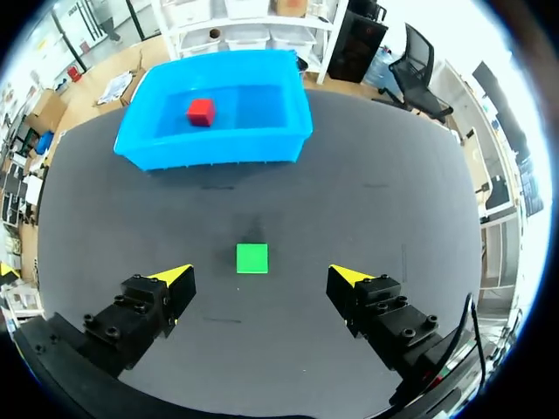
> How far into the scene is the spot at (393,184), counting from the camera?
About 0.229 meters from the camera.
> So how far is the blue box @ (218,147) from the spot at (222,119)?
Just about 0.087 meters.
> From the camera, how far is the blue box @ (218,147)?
Its depth is about 0.182 meters.
